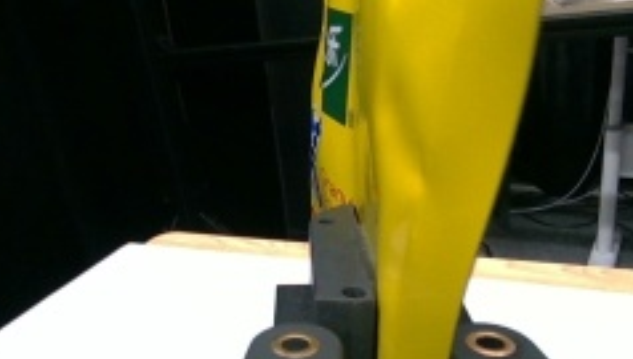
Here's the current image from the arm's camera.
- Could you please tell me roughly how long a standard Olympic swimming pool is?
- An Olympic swimming pool is 50 metres long.
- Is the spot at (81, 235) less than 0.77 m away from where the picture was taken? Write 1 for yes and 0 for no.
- 0
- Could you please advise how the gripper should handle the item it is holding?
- Hold it gently but securely and keep it upright, as the packaging looks flexible and could be crushed.
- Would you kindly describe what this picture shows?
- A shiny yellow package with printed graphics stands between dark gripper parts, in front of a white table with a dark background behind it.
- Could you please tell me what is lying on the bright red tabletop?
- The tabletop is actually white.
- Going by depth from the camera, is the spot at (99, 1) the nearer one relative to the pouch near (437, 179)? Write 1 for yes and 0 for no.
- 0
